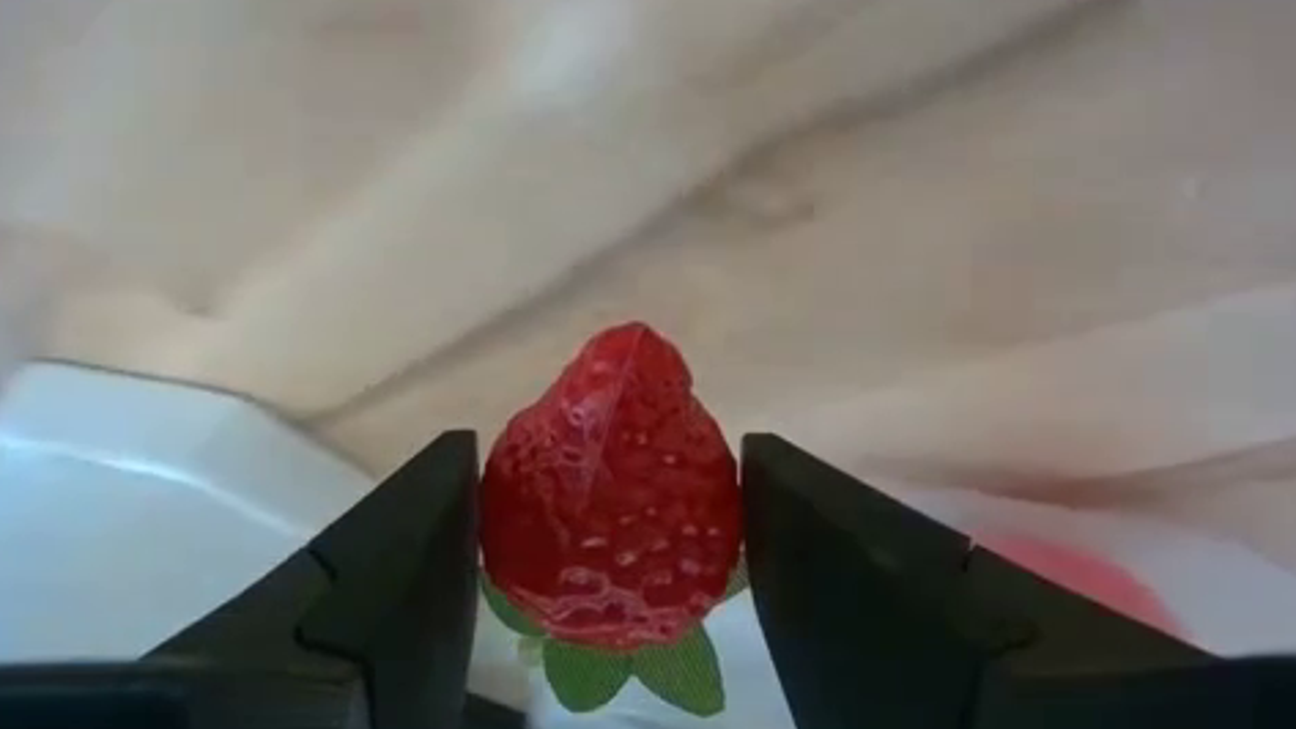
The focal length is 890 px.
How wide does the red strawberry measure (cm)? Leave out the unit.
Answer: 3.1
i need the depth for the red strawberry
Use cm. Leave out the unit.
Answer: 10.0
